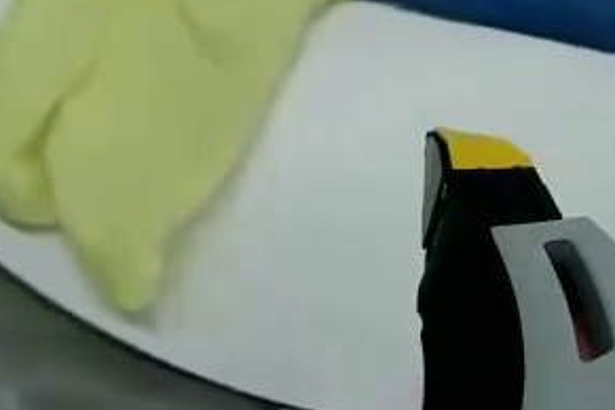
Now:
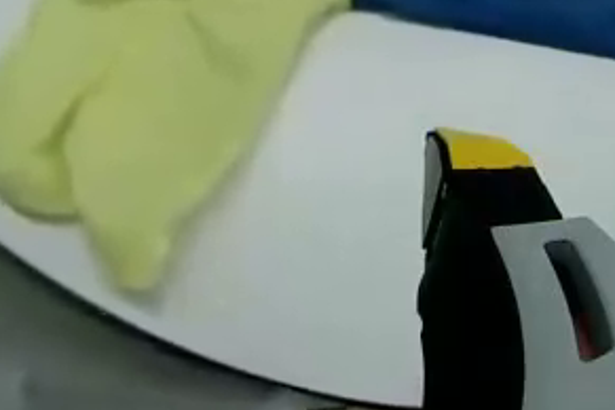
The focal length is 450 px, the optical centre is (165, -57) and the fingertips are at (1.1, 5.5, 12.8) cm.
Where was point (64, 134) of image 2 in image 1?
[46, 136]
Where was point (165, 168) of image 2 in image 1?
[154, 176]
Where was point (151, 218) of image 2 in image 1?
[141, 231]
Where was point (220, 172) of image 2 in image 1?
[217, 178]
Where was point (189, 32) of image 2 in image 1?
[178, 22]
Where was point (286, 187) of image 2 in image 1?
[284, 189]
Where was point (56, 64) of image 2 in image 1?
[37, 57]
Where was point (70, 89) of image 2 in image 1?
[54, 85]
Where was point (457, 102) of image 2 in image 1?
[461, 99]
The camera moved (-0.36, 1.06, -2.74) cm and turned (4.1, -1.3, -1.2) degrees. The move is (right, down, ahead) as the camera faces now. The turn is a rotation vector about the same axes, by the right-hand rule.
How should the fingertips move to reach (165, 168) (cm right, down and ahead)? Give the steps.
In image 1: (154, 176)
Lens distortion: large, but it mostly cancels out here
With the camera's turn undone = (154, 176) rotated by (-4.1, 1.3, 1.2) degrees = (159, 218)
Disparity in y = 218 - 168 = 50 px
Pixels from centre = 218 - (-57) = 275 px
Depth = (focal length · move down - pixels from centre · move ahead) / disparity = (450 · 1.06 - 275 · (-2.74)) / 50 = (477 - (-753.5)) / 50 = 1230.5 / 50 = 24.6 cm
Right of the camera ≈ 0.0 cm
Down from the camera ≈ 13.5 cm
Offset = (right, down, depth) - fingertips = (0.0, 13.5, 24.6) - (1.1, 5.5, 12.8) = (-1.1, 8.0, 11.8) cm
Is that point where the fingertips would close? no
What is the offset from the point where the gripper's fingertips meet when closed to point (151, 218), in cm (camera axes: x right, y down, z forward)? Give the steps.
In image 1: (141, 231)
Lens distortion: too large to triangulate
Depth by eye ≈ 21.6 cm
Right of the camera ≈ -0.8 cm
Down from the camera ≈ 15.3 cm
Offset = (right, down, depth) - fingertips = (-0.8, 15.3, 21.6) - (1.1, 5.5, 12.8) = (-1.9, 9.8, 8.8) cm
Is that point where the fingertips would close? no
